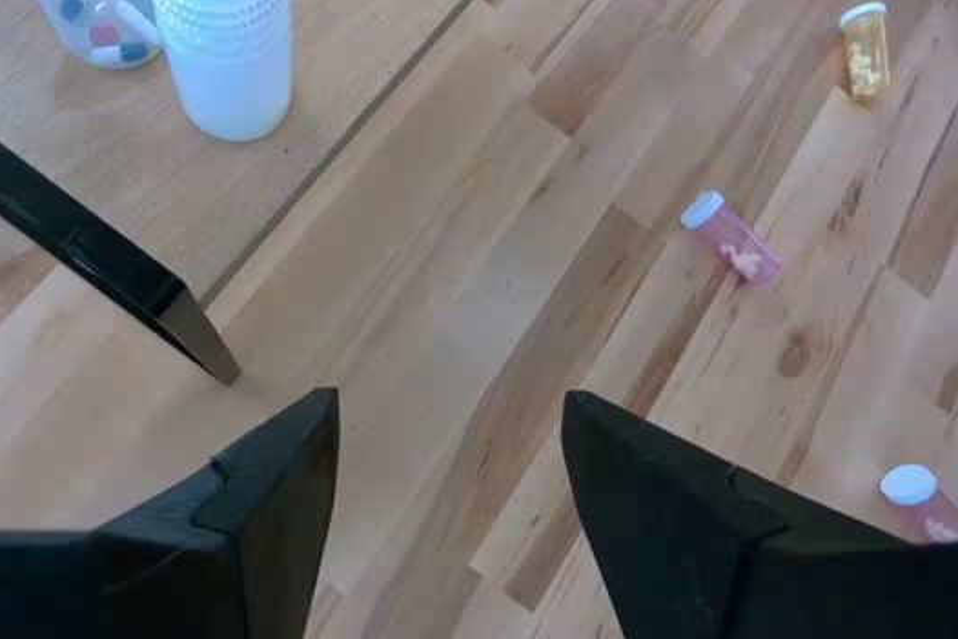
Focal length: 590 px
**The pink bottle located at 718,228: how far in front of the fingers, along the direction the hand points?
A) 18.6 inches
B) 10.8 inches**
B

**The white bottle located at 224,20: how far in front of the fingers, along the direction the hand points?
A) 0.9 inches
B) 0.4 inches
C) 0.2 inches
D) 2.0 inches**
D

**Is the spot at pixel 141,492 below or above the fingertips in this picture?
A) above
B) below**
B

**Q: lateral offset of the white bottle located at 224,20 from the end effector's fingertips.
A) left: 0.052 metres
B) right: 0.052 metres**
A

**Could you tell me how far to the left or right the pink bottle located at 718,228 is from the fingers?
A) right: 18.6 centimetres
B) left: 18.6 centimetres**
A

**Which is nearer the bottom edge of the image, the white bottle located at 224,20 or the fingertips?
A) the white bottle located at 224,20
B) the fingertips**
B

